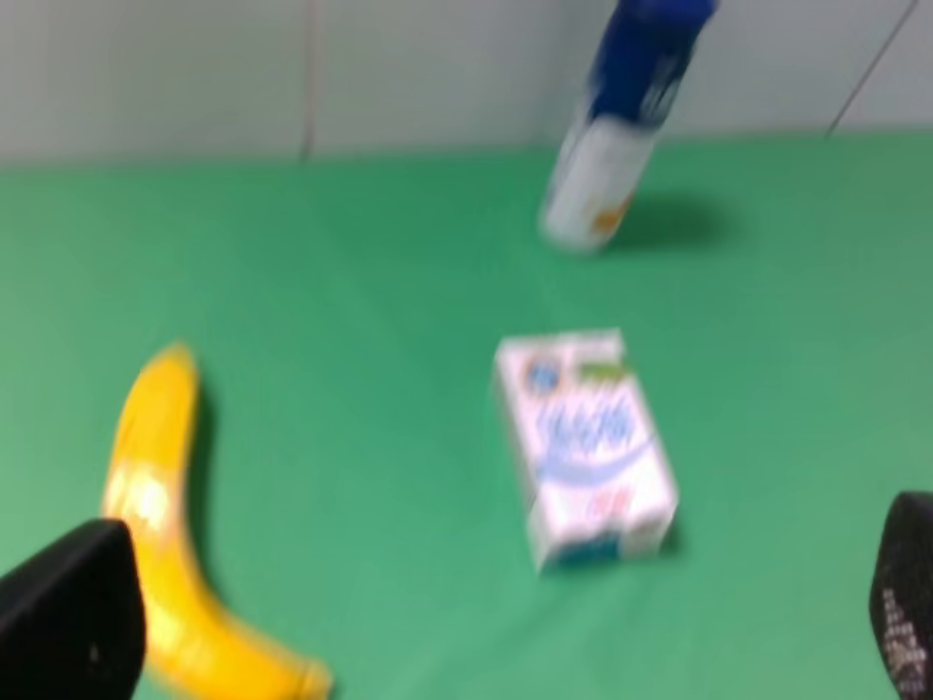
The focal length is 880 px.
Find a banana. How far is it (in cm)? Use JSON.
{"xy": [172, 547], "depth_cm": 35.0}
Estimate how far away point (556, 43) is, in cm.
50.3
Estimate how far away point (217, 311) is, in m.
0.450
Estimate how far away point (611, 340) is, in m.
0.429
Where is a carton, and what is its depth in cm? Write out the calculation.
Pixel: (586, 449)
Edges: (516, 459), (654, 431)
Size in pixels = sqrt((654 - 516)^2 + (459 - 431)^2) = 141 px
Physical size: about 6.4 cm
Distance = focal length * physical size / size in pixels = 880 * 6.4 / 141 = 39.9 cm
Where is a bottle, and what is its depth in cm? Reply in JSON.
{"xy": [618, 126], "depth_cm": 44.6}
